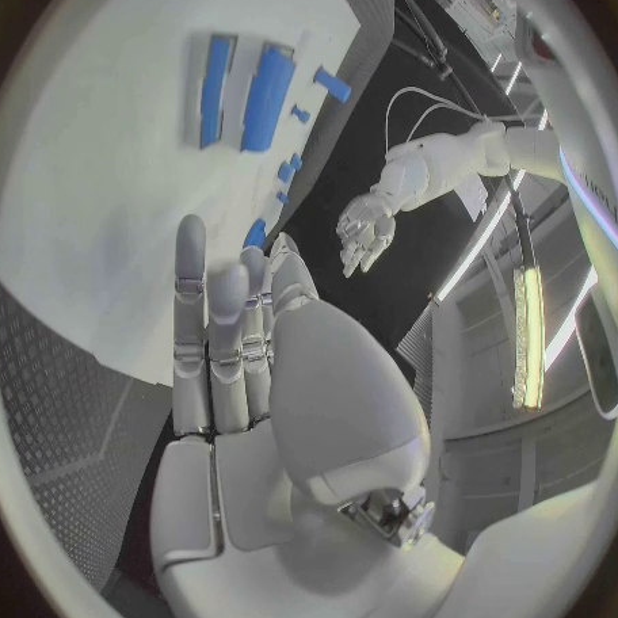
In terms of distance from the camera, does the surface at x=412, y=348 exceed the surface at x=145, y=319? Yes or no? Yes
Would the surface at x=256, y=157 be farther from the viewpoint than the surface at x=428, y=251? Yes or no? No
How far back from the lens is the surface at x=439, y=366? The surface at x=439, y=366 has a depth from the camera of 171.8 centimetres.
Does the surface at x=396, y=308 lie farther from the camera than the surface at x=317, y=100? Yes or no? Yes
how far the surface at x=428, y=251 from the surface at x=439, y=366 In the real scene, the surface at x=428, y=251 and the surface at x=439, y=366 are separated by 135.0 centimetres, point to point.
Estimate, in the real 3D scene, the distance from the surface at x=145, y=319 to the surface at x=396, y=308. The surface at x=145, y=319 and the surface at x=396, y=308 sit about 124.9 centimetres from each other.
